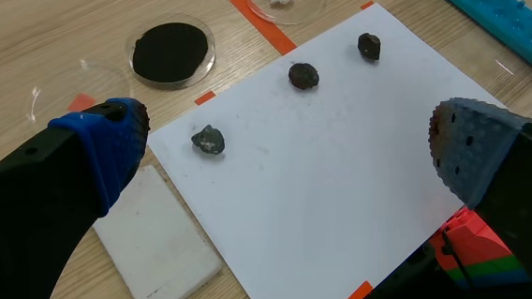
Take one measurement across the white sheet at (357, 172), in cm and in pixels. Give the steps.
Physical size ≈ 21.1 cm
Edges: (281, 58), (411, 253)
Size in pixels = √((411 - 281)² + (253 - 58)²) = 234 px
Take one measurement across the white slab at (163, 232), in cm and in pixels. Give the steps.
Physical size ≈ 6.3 cm
Edges: (115, 266), (190, 215)
Size in pixels = √((190 - 115)² + (266 - 215)²) = 91 px
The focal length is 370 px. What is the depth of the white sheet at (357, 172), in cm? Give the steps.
Distance = focal length · physical size / size in pixels = 370 · 21.1 / 234 = 33.4 cm
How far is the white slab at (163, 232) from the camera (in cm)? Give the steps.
Distance = focal length · physical size / size in pixels = 370 · 6.3 / 91 = 25.6 cm
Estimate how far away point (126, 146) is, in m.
0.102
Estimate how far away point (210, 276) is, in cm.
26.3
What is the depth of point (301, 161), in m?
0.321
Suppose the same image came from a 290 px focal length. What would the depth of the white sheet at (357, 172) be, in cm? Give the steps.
Distance = focal length · physical size / size in pixels = 290 · 21.1 / 234 = 26.1 cm
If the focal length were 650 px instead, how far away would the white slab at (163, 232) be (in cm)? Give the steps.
Distance = focal length · physical size / size in pixels = 650 · 6.3 / 91 = 45.0 cm
